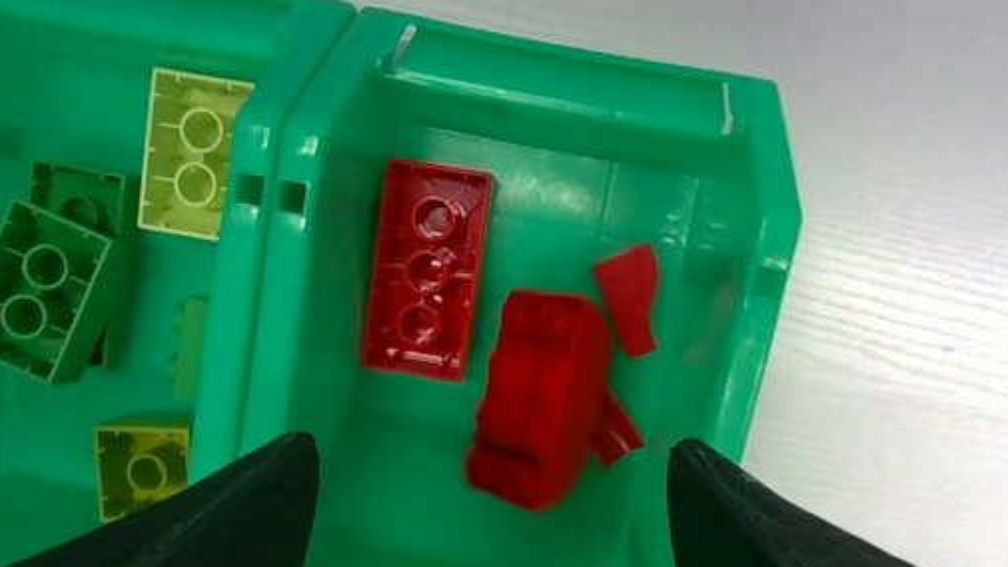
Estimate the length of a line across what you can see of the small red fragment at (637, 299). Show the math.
Real size ≈ 3.2 cm
Edge pixels: (620, 254), (655, 347)
Size in the image = √((655 − 620)² + (347 − 254)²) = 99 px
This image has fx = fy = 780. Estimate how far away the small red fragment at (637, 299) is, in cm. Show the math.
Distance from the camera = focal length × real size / size in the image = 780 × 3.2 / 99 = 25.2 cm
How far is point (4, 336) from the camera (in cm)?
23.2
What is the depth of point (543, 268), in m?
0.253
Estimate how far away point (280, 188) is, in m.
0.178
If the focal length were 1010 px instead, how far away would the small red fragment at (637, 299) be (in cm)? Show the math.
Distance from the camera = focal length × real size / size in the image = 1010 × 3.2 / 99 = 32.6 cm
